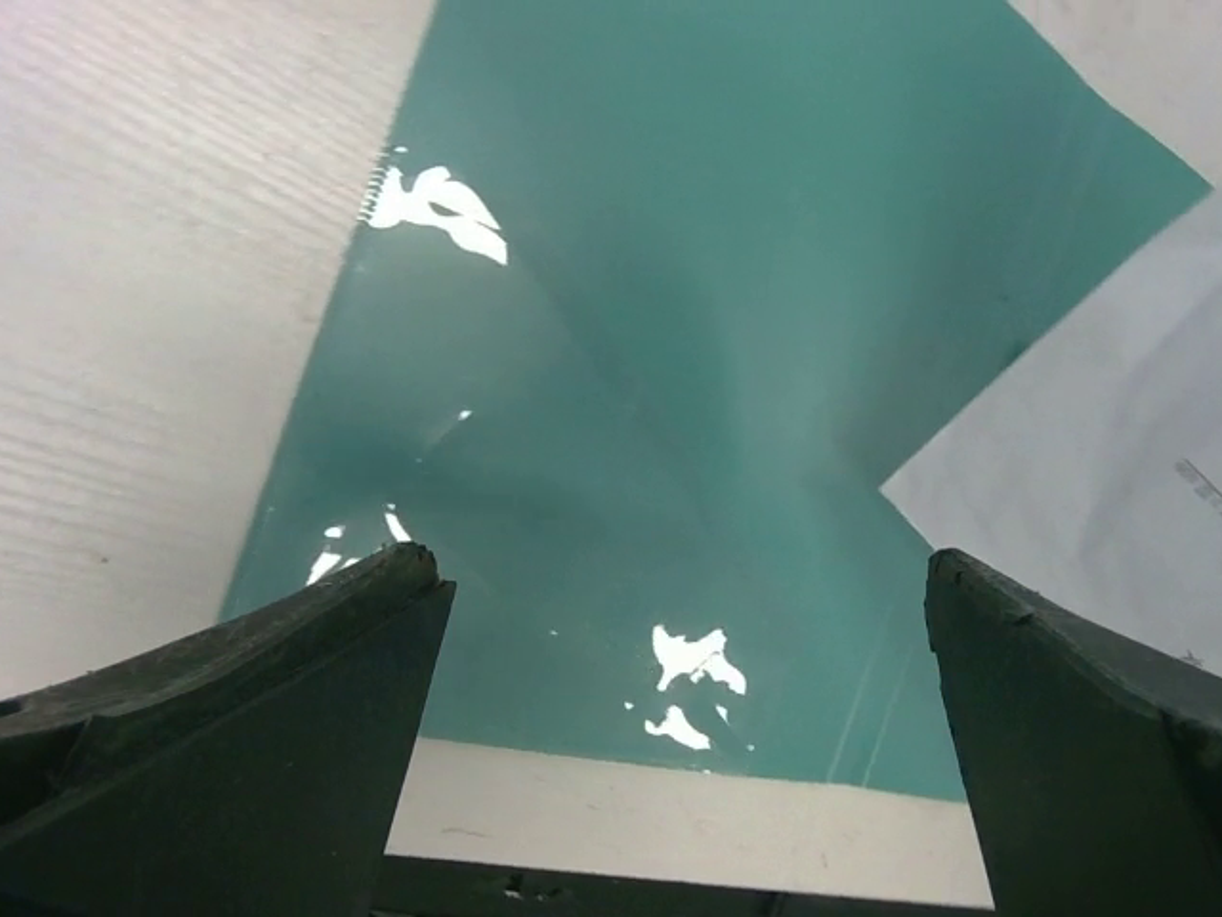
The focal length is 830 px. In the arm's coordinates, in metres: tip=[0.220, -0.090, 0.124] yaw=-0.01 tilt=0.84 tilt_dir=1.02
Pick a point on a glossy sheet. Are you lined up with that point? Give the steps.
Glossy sheet: at (743, 214)
Where the gripper would land if lowered vertically: (500, 460)
Gap right in the picture ≈ 0.083 m
Gap up in the picture ≈ 0.075 m
Picture right, in the arm's axes = (cos(yaw), sin(yaw)) = (cos(-0.01), sin(-0.01)) = (1.000, -0.010)
Picture up, in the arm's axes = (-sin(yaw), cos(yaw)) = (0.010, 1.000)
Move = gap right × picture right + gap up × picture up = 0.083 × (1.000, -0.010) + 0.075 × (0.010, 1.000) = (0.084, 0.074) m
Goal = tip + move = (0.220, -0.090) + (0.084, 0.074) = (0.304, -0.016) m
Length of the move = √(0.084² + 0.074²) = 0.112 m
Lined up (within 0.02 m)? 0.112 ≥ 0.02, so no
